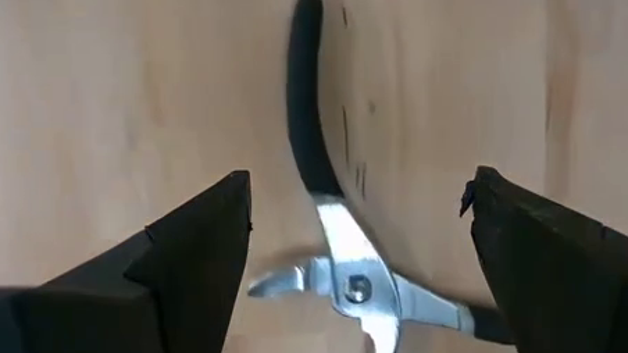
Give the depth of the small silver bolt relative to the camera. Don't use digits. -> One hundred seventy-seven millimetres
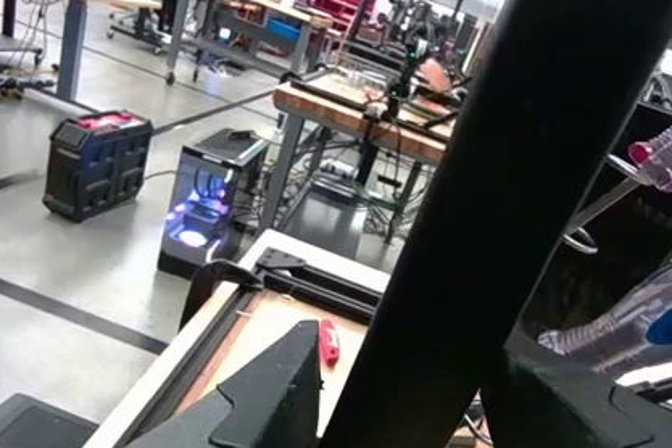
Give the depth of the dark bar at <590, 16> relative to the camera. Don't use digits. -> Seventy-two millimetres
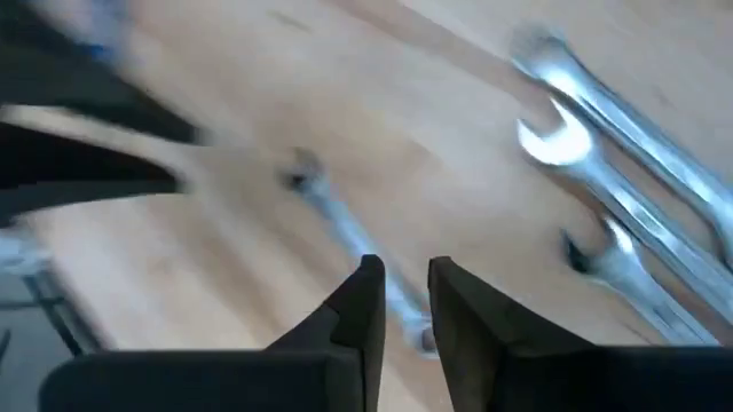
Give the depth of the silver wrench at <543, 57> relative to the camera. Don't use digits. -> One hundred thirty millimetres
